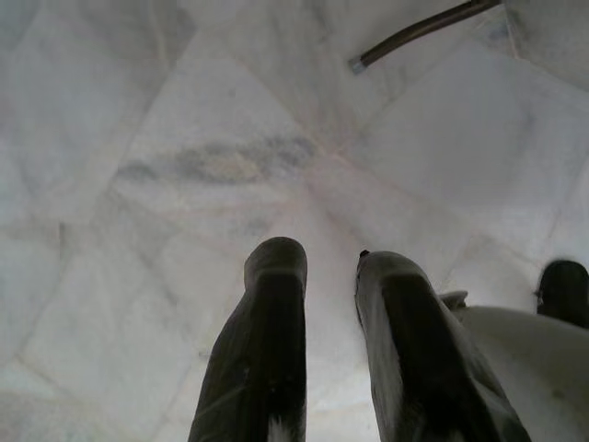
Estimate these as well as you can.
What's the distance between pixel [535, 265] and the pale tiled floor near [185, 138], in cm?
around 65.3 centimeters
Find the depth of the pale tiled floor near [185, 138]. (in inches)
around 28.0 inches
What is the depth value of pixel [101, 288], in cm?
around 71.8 centimeters
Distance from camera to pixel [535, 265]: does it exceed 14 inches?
yes
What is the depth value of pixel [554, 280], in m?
around 0.612 meters
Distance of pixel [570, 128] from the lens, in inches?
around 24.4 inches
